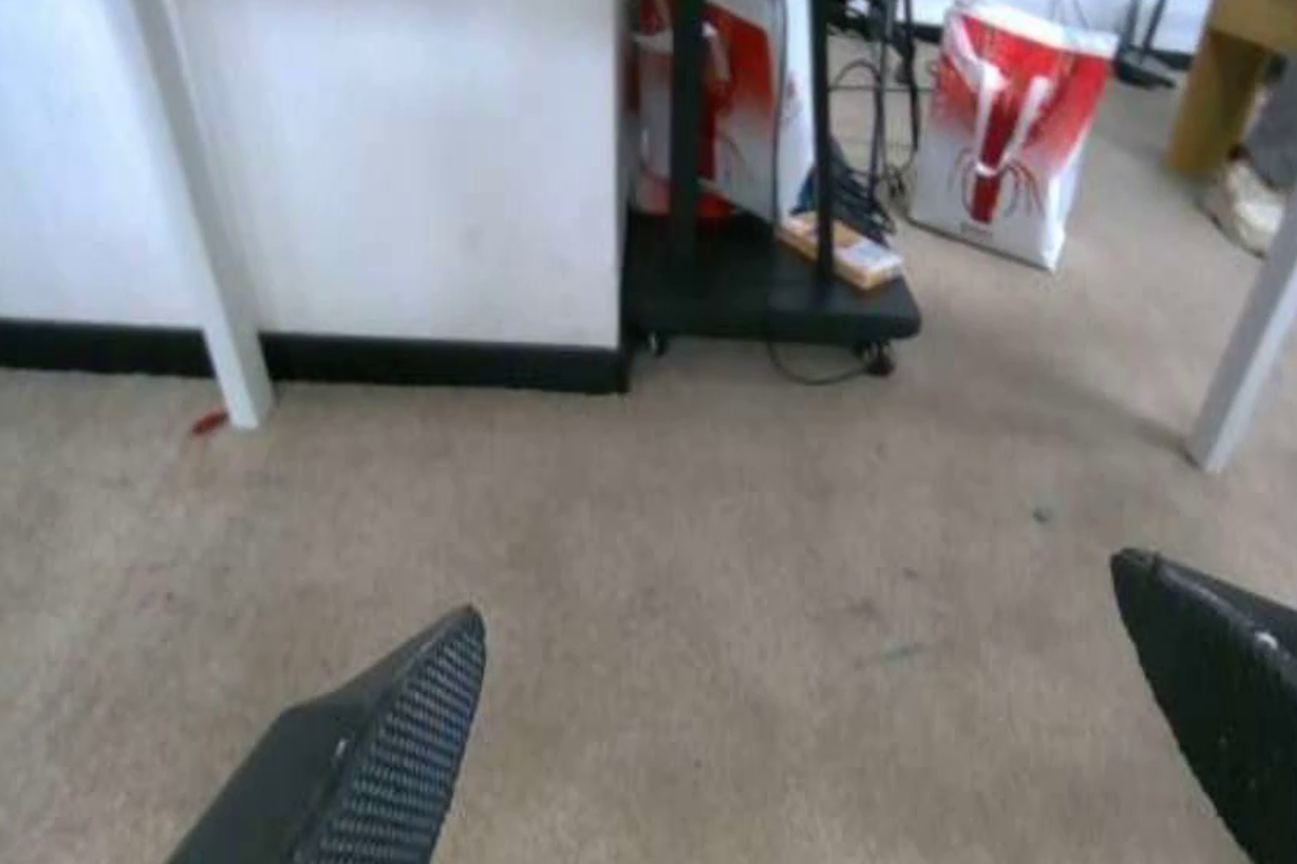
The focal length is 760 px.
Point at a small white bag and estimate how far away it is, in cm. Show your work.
Position in the image: (1010, 130)
Opposite edges: (926, 111), (1083, 153)
Apparent size = √((1083 - 926)² + (153 - 111)²) = 163 px
Actual size ≈ 28.0 cm
Depth = focal length · actual size / apparent size = 760 · 28.0 / 163 = 130.6 cm
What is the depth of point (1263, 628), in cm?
8.9
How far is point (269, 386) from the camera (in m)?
0.886
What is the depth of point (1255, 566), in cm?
87.9
